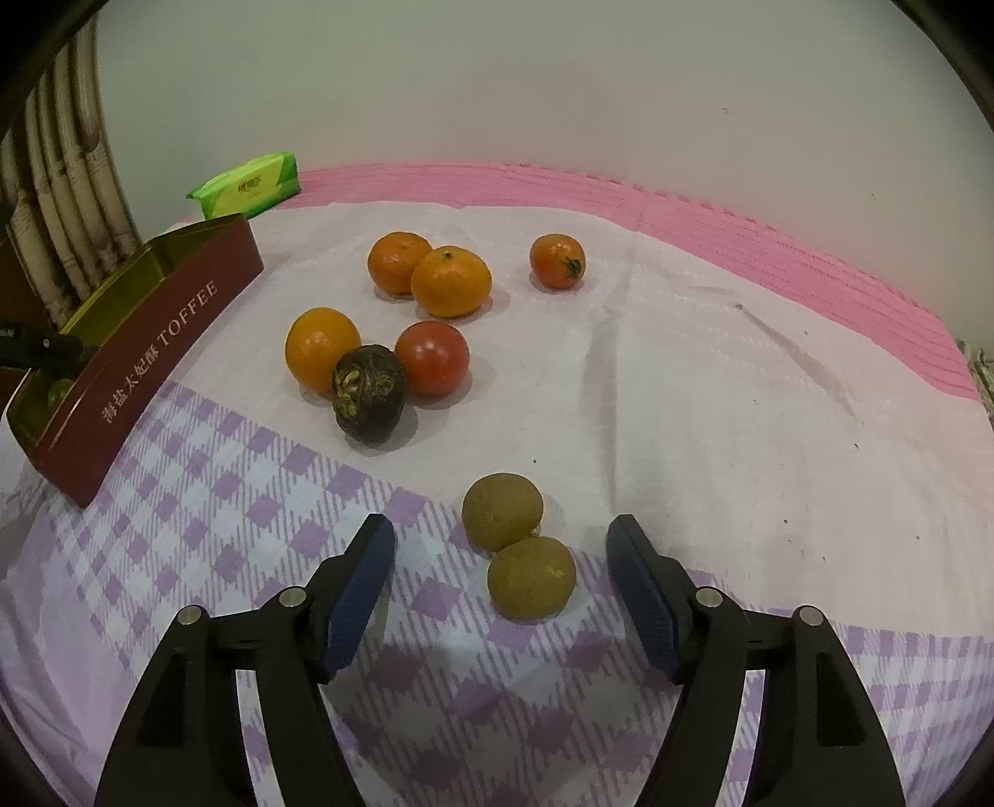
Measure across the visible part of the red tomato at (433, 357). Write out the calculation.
Actual size: about 3.1 cm
Opposite edges: (420, 322), (448, 394)
Size in the image = sqrt((448 - 420)^2 + (394 - 322)^2) = 77 px
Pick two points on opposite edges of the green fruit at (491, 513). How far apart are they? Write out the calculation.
Actual size: about 2.4 cm
Opposite edges: (464, 526), (539, 492)
Size in the image = sqrt((539 - 464)^2 + (526 - 492)^2) = 82 px
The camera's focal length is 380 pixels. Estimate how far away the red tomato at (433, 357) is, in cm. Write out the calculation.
Depth = focal length * actual size / size in the image = 380 * 3.1 / 77 = 15.3 cm
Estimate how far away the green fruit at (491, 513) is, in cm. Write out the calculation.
Depth = focal length * actual size / size in the image = 380 * 2.4 / 82 = 11.1 cm
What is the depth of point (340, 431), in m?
0.15
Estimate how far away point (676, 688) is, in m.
0.09
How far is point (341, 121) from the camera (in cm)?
36.9
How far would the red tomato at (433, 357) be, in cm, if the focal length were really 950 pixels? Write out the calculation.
Depth = focal length * actual size / size in the image = 950 * 3.1 / 77 = 38.2 cm
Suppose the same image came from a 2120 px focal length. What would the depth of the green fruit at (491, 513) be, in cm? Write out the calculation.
Depth = focal length * actual size / size in the image = 2120 * 2.4 / 82 = 62.0 cm
